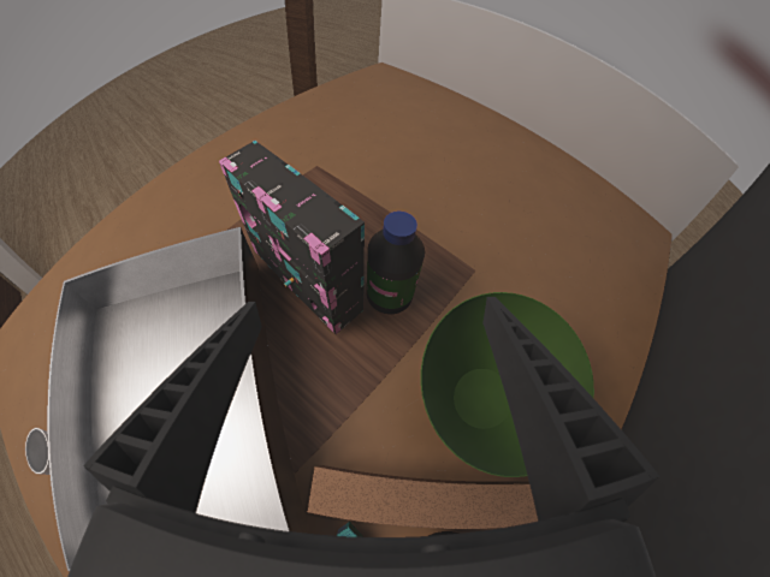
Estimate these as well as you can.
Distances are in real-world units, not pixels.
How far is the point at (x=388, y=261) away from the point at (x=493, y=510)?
249 mm
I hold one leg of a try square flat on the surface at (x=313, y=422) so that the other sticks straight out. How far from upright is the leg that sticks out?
0°
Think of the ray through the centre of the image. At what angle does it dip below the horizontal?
60°
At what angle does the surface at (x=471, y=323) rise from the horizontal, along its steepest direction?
62°
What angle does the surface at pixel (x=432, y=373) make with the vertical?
29°
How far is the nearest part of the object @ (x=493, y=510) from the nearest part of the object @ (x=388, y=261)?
182 mm
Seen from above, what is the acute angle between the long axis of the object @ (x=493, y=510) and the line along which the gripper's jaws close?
8°
